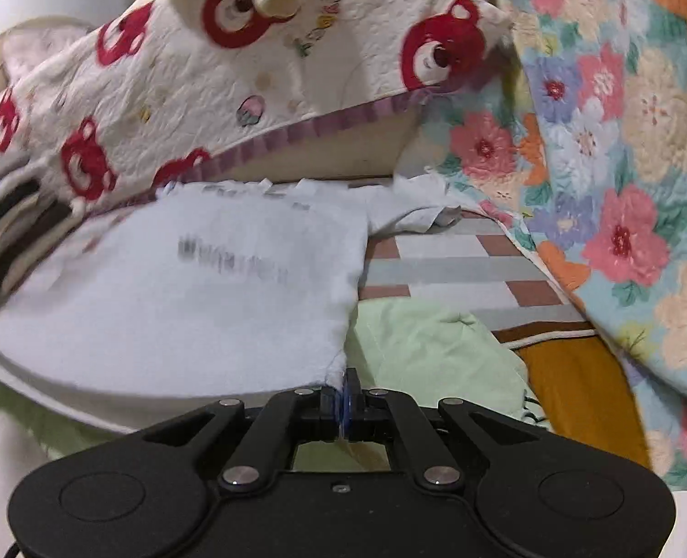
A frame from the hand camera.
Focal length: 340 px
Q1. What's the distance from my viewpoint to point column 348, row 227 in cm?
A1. 51.7 centimetres

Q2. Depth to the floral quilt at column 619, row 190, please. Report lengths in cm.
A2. 35.6 centimetres

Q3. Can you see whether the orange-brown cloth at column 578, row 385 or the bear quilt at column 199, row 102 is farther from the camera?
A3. the bear quilt

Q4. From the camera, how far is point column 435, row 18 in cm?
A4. 55.8 centimetres

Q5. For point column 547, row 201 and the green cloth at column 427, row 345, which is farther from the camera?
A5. point column 547, row 201

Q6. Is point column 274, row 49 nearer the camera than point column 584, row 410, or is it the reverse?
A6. point column 584, row 410

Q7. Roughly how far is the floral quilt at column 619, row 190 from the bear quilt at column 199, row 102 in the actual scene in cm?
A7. 87.0 centimetres

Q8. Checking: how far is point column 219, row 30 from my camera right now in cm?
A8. 60.0 centimetres

